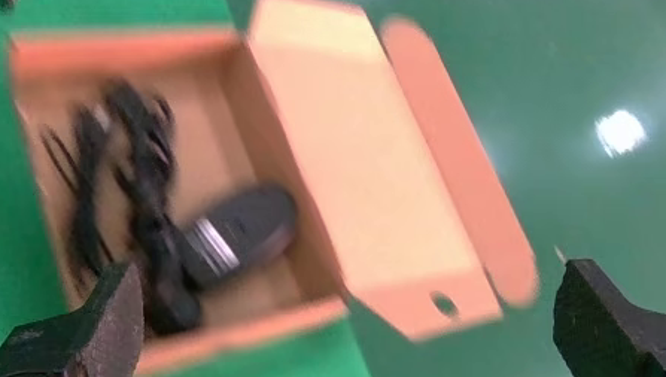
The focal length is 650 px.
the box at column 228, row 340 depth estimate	0.417 m.
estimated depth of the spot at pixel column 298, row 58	0.609 m.
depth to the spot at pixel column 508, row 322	0.578 m.
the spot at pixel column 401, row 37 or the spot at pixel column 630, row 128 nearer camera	The spot at pixel column 401, row 37.
